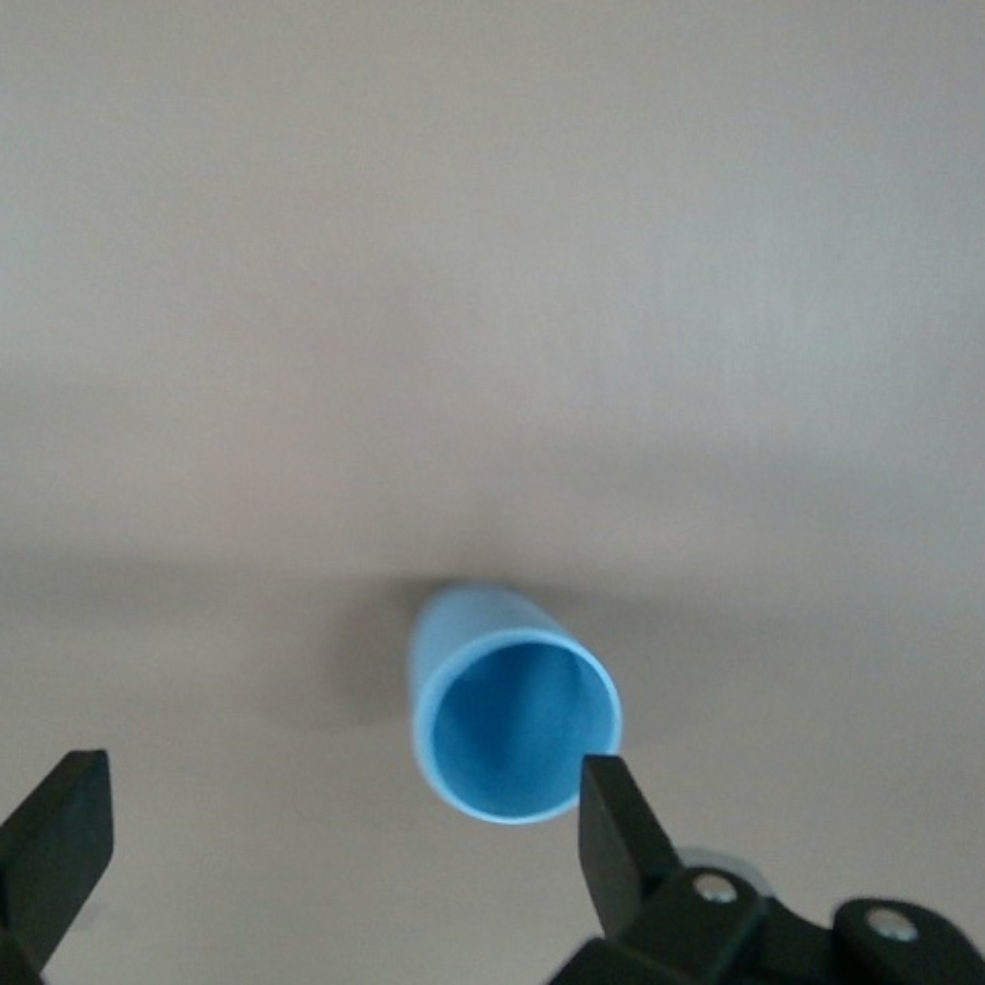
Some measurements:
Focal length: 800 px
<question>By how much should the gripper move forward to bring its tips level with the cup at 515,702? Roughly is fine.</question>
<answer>That'd be 20 centimeters.</answer>
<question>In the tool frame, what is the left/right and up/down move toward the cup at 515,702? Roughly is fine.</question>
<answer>The alignment correction needed for the cup at 515,702 in the tool frame is 6 centimeters to the right and 5 centimeters down.</answer>
